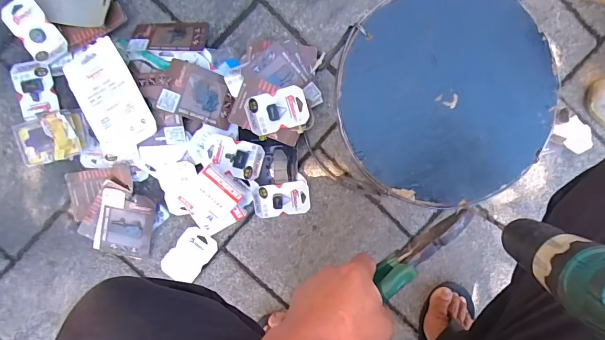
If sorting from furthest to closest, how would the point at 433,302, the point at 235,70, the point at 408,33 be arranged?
1. the point at 433,302
2. the point at 235,70
3. the point at 408,33

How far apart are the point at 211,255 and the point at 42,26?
18.30 inches

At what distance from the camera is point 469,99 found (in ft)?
1.25

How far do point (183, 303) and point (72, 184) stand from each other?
1.292ft

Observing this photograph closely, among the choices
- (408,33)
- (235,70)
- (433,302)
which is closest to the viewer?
(408,33)

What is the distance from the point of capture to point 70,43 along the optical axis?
60.1 cm

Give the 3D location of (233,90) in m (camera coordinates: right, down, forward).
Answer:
(-0.113, -0.130, 0.599)

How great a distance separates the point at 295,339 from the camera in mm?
306

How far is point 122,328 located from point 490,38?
0.45 m

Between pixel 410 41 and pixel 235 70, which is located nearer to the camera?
pixel 410 41

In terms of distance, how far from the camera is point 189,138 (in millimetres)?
597

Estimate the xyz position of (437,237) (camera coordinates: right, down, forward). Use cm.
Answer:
(14.1, 7.1, 38.2)

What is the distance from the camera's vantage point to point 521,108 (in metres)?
0.38

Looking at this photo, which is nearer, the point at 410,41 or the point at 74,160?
the point at 410,41

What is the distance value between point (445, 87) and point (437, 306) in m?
0.44

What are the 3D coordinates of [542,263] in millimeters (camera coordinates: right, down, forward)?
(171, 67, 260)

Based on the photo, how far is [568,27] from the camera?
0.67 meters

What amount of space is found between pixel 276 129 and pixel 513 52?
1.152 feet

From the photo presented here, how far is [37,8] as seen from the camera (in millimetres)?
577

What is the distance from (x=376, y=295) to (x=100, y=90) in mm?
510

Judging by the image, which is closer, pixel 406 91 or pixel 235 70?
pixel 406 91

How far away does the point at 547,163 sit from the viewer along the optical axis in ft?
2.25

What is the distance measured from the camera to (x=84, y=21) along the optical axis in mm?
588
